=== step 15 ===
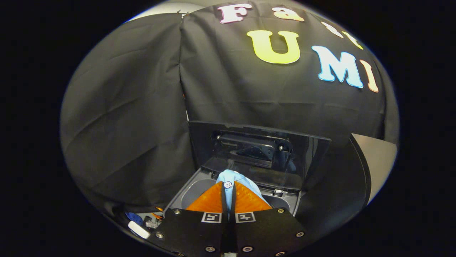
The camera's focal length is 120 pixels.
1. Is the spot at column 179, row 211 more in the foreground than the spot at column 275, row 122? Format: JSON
{"estimate": true}
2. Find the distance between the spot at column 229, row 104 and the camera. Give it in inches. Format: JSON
{"estimate_in": 28.9}
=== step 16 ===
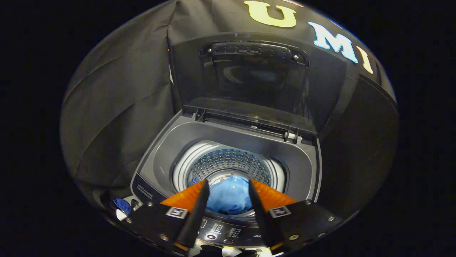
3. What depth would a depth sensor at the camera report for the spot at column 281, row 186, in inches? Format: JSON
{"estimate_in": 9.4}
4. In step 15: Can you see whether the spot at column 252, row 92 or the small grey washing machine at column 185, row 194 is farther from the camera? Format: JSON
{"estimate": "spot at column 252, row 92"}
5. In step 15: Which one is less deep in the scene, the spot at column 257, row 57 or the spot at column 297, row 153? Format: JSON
{"estimate": "spot at column 297, row 153"}
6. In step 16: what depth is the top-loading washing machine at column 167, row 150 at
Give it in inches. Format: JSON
{"estimate_in": 9.9}
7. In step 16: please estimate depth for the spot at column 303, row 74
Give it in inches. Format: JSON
{"estimate_in": 5.9}
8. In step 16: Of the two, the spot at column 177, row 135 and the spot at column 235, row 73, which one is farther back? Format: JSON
{"estimate": "spot at column 177, row 135"}
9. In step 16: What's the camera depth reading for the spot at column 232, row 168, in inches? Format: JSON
{"estimate_in": 11.3}
